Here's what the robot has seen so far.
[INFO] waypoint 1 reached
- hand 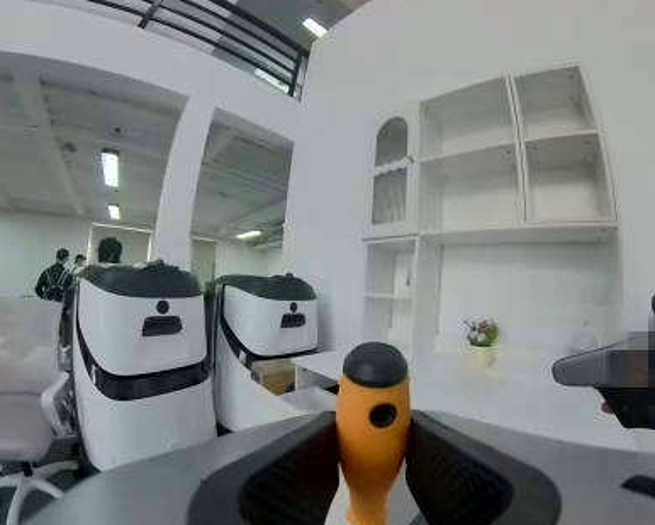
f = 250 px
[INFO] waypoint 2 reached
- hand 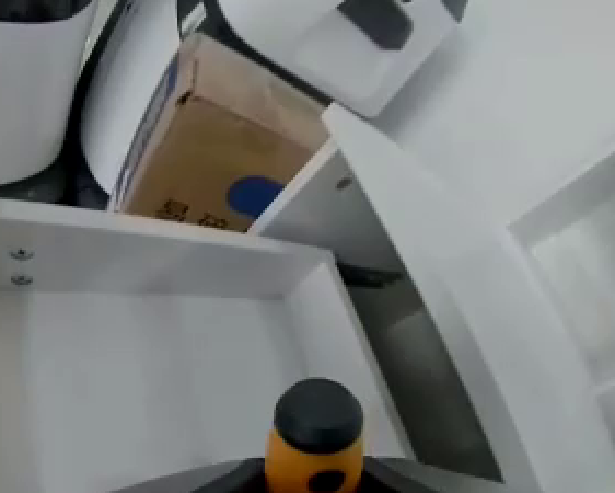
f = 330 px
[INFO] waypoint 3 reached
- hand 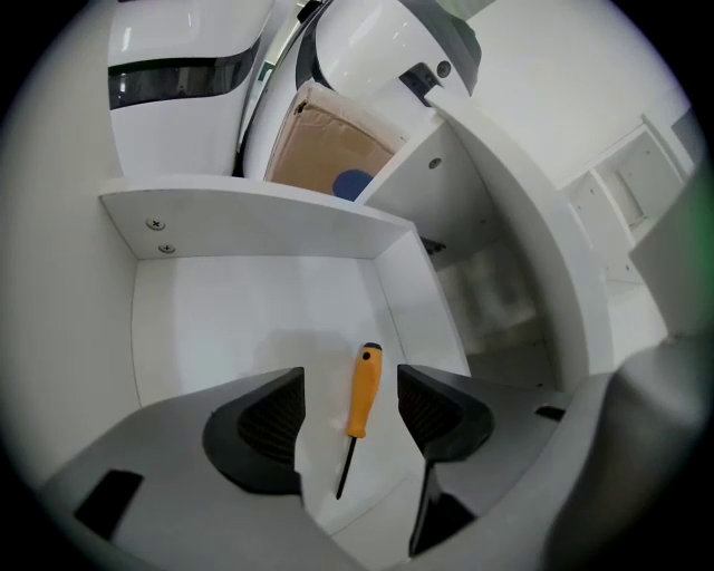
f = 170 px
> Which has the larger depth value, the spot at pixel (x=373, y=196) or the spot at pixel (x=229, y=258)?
The spot at pixel (x=373, y=196) is further away.
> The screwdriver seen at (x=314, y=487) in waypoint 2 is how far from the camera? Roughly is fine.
Maybe 8 centimeters.
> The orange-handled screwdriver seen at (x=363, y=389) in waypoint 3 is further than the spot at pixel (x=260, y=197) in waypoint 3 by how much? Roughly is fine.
Roughly 5 centimeters.
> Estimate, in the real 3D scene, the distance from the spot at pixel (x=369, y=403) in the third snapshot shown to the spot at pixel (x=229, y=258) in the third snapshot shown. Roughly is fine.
Straight line: 19 centimeters.
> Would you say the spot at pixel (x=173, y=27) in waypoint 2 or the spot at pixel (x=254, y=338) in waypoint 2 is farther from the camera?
The spot at pixel (x=173, y=27) in waypoint 2 is more distant.
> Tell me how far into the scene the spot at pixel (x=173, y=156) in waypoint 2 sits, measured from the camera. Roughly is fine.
The depth is 34 centimeters.
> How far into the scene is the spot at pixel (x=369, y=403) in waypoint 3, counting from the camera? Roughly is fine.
Its depth is about 14 centimeters.
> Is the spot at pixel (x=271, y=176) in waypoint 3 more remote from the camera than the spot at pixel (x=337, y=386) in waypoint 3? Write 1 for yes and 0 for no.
1
